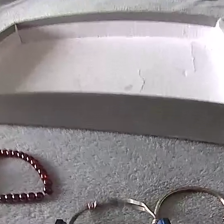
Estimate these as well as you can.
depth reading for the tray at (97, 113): 18.1 centimetres
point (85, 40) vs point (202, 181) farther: point (85, 40)
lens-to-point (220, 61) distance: 26.1 centimetres
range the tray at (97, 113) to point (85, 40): 18.6 centimetres
